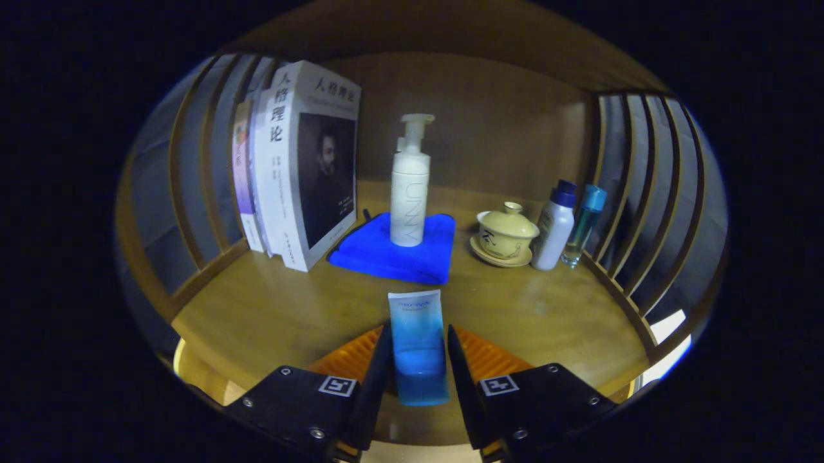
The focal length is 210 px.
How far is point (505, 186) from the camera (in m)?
0.307
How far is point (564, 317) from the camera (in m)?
0.170
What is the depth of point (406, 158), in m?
0.205
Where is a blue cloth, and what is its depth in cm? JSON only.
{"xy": [367, 254], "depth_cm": 22.6}
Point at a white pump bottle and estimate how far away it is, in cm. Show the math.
Location: (410, 166)
Opposite edges: (391, 178), (428, 181)
Size in the image = √((428 - 391)² + (181 - 178)²) = 37 px
True size ≈ 4.0 cm
Distance from the camera = focal length · true size / size in the image = 210 · 4.0 / 37 = 22.7 cm
